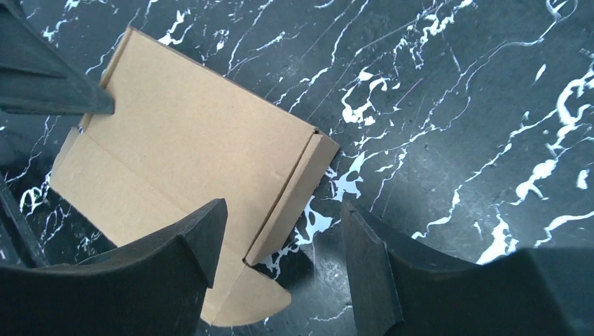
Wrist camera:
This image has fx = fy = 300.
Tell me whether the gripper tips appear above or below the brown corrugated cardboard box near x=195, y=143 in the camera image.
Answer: The gripper tips appear below the brown corrugated cardboard box near x=195, y=143 in the camera image.
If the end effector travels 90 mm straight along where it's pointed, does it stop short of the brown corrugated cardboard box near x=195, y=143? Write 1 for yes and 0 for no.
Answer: 0
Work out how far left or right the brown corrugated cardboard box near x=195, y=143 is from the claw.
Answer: My estimate is 6.0 cm left.
